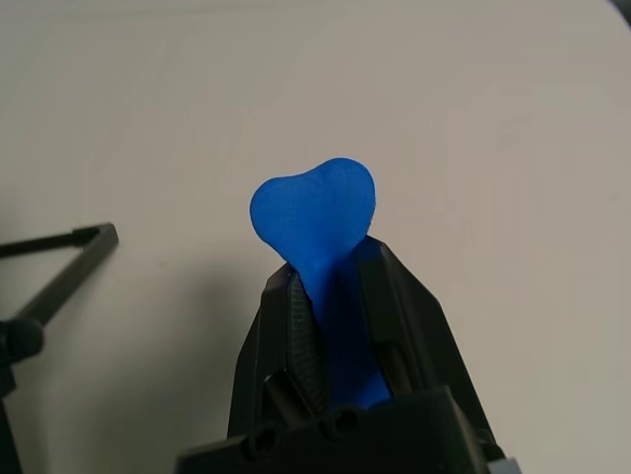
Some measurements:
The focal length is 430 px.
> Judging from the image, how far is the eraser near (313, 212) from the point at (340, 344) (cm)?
3.8
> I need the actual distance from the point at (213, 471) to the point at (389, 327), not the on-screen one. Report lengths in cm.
4.3
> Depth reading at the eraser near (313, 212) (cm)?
12.3
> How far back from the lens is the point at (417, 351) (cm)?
8.4
